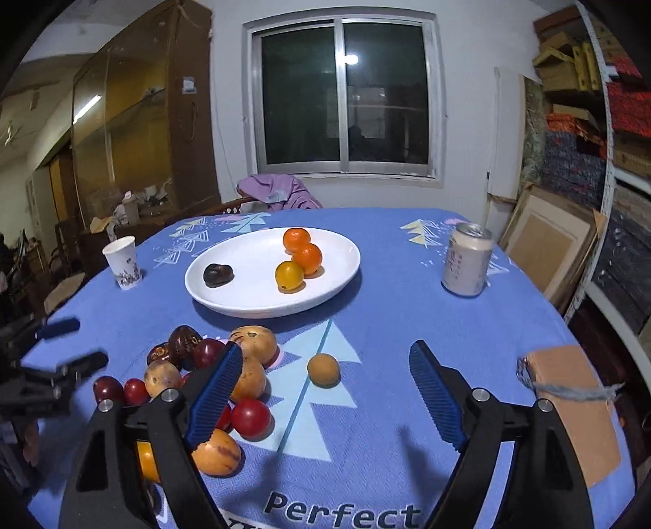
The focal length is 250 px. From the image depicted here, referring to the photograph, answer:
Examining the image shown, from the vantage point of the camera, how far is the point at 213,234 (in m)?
0.557

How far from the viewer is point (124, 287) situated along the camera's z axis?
0.359 metres

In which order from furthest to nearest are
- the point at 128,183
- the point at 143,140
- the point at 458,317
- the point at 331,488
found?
the point at 128,183 > the point at 143,140 > the point at 458,317 > the point at 331,488

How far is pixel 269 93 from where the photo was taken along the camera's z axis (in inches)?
49.79

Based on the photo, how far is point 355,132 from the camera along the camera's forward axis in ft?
4.338

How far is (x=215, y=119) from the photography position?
1.228 m

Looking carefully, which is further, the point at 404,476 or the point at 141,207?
the point at 141,207

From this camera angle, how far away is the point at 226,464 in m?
0.125

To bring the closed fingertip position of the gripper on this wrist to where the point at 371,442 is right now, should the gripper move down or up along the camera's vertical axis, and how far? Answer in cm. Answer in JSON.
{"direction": "down", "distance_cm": 8.9}

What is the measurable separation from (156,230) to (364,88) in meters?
1.399

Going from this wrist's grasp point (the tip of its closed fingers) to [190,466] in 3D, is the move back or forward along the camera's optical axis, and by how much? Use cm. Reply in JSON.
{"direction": "back", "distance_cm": 8.8}

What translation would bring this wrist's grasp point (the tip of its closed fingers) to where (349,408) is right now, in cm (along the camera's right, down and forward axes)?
(1.7, 7.2, 6.0)

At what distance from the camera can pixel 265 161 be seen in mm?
1505

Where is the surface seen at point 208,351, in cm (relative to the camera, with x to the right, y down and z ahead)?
(-10.8, 6.7, 20.3)

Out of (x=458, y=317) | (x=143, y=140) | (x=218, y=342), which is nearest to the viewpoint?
(x=218, y=342)

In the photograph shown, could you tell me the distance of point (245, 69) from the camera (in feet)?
3.556

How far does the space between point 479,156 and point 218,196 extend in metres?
1.635

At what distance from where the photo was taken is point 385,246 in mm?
459

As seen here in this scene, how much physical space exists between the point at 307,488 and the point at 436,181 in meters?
1.517

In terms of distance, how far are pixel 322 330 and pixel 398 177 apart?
1321mm

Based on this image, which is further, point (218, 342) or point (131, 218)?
point (131, 218)

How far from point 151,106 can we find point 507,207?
7.090ft

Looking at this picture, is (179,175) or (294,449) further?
(179,175)

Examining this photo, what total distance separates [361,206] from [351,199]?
0.072 m

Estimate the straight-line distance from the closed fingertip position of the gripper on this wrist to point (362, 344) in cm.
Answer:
13.5

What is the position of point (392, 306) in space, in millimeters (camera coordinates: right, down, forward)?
(81, 36, 307)

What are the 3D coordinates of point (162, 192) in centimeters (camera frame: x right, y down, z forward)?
(-106.4, -55.1, 129.3)
